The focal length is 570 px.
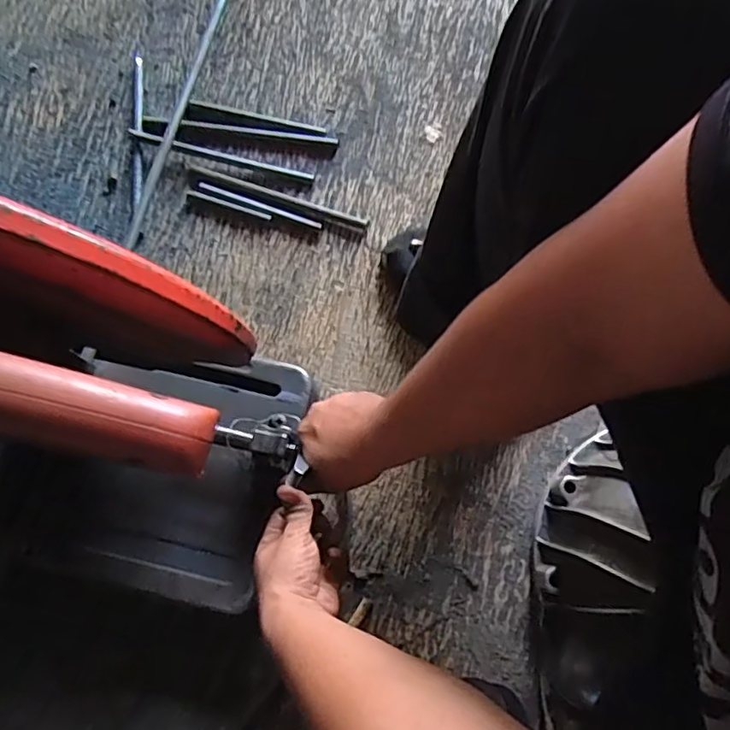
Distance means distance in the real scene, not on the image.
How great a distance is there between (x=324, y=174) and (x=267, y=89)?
0.15 metres

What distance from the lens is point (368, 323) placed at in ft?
2.26

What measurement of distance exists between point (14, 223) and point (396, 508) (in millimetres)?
468

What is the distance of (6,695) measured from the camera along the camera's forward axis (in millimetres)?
574

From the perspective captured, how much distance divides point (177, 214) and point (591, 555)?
611mm

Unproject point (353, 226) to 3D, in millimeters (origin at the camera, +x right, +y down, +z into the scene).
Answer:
(-14, -174, 715)

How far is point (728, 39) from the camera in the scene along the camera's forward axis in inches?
10.32

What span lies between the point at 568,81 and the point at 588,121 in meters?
0.02

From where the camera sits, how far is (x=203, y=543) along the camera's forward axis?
0.56 m

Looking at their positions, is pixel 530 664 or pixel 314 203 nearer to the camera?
pixel 530 664

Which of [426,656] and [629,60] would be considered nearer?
[629,60]

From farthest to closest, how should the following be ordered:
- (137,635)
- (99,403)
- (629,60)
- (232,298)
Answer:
(232,298)
(137,635)
(629,60)
(99,403)

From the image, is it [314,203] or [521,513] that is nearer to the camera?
[521,513]

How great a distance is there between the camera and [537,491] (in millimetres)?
640

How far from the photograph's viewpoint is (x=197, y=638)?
0.60 m

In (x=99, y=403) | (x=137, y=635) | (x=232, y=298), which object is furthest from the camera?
(x=232, y=298)

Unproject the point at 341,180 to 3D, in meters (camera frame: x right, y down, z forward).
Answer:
(-0.030, -0.238, 0.737)

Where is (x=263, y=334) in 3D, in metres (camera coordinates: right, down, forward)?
(-0.121, -0.036, 0.681)

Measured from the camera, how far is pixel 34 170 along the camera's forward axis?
0.73m

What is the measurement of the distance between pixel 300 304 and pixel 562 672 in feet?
1.59

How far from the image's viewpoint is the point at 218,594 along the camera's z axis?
1.786 feet

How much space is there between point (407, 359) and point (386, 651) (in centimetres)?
36.3

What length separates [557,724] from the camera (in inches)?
22.46
